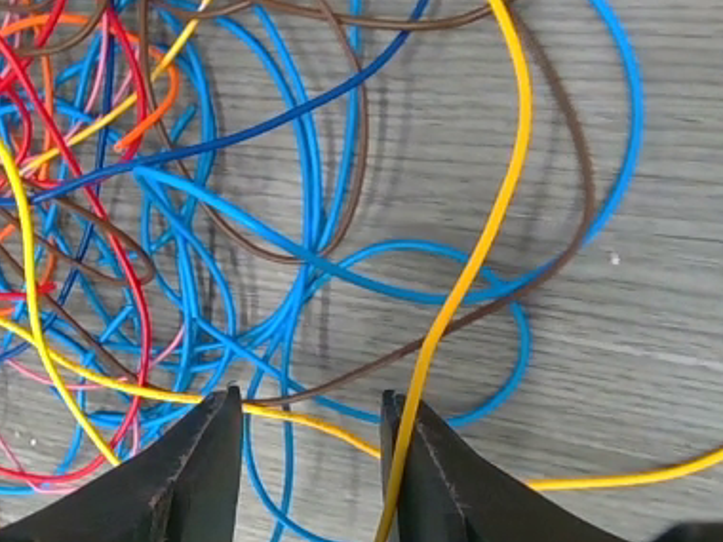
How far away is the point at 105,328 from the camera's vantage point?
197 millimetres

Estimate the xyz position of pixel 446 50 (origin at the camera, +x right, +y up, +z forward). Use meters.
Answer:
(0.018, 0.046, 0.162)

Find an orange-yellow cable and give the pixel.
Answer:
(486, 232)

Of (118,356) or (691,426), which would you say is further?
(118,356)

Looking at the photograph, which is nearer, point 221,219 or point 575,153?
point 575,153

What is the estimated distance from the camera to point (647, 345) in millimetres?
158

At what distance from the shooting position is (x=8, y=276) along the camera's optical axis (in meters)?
0.203

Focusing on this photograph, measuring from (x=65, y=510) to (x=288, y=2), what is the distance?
0.124m

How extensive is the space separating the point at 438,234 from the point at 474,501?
8.7 cm

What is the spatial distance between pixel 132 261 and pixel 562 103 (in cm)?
11.1

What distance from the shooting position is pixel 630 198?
155 millimetres

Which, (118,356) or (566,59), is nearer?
(566,59)

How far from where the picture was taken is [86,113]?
0.183 m

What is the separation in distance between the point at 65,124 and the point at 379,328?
9.4 centimetres

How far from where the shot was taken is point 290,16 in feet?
0.560

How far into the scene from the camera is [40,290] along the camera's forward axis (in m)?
0.194

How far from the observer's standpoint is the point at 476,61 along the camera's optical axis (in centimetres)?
16.1

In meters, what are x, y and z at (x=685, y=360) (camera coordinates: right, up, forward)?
(0.067, -0.019, 0.156)
